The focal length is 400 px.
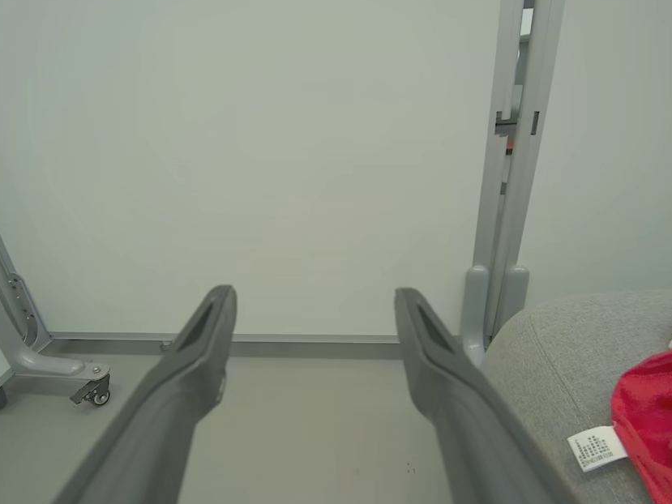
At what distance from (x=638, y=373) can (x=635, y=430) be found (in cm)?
4.1

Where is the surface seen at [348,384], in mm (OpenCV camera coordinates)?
(24, 255, 758)

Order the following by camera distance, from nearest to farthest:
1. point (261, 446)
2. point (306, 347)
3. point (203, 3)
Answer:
point (203, 3) < point (261, 446) < point (306, 347)

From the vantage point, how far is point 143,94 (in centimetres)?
60.9

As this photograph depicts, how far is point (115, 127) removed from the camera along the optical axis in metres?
0.63

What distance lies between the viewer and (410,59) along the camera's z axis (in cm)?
58.0

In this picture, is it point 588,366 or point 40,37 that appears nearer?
point 588,366

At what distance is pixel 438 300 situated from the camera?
2.438 feet

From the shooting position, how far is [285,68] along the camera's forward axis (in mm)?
589

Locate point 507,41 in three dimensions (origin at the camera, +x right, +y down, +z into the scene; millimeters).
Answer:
(235, -290, 569)

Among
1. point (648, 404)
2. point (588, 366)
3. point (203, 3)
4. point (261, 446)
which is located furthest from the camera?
point (261, 446)

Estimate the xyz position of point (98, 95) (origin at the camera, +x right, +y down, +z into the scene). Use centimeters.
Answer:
(-38.2, -25.4, 61.0)

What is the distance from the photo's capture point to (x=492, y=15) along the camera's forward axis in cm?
55.5

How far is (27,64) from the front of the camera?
0.59 metres

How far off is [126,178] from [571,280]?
789 millimetres

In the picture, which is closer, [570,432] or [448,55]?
[570,432]

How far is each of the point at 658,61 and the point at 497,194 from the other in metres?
0.26

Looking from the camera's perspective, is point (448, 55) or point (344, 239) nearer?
point (448, 55)

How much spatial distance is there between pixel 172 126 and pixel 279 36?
0.721ft

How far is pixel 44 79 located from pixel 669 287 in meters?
1.09

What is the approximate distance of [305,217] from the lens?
0.69 metres

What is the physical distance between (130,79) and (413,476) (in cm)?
74.8

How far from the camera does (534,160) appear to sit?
2.065 feet
